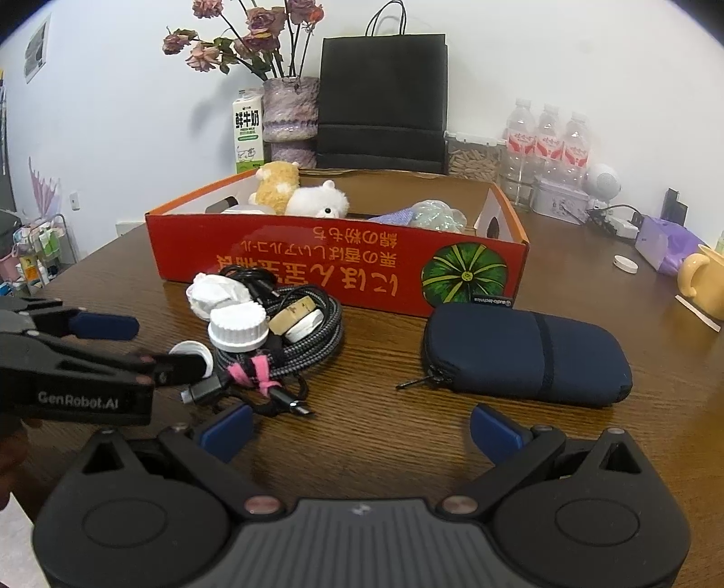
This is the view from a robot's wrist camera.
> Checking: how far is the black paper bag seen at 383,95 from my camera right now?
Around 530 mm.
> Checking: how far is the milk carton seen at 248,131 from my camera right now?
Around 652 mm.
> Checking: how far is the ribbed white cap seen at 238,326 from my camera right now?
Around 196 mm.
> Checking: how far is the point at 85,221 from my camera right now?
Around 1135 mm.
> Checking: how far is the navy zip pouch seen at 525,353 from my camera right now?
Around 176 mm.
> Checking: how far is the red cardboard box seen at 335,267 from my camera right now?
Around 243 mm.
